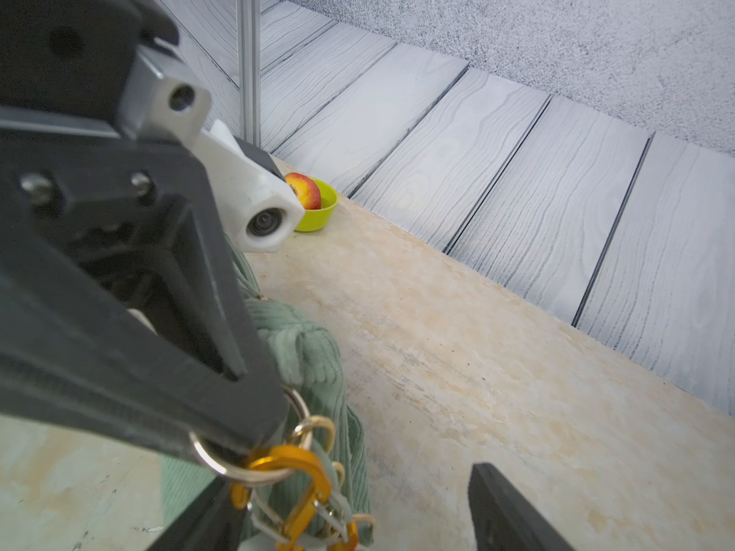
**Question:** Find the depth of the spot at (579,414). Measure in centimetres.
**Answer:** Its depth is about 35.2 cm.

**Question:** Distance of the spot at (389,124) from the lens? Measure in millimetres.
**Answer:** 524 mm from the camera.

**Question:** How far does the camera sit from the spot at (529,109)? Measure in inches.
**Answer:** I'd say 16.9 in.

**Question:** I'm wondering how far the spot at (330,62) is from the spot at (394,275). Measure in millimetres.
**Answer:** Roughly 364 mm in a straight line.

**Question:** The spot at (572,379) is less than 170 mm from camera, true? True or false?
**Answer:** False

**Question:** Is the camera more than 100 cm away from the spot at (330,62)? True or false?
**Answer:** False

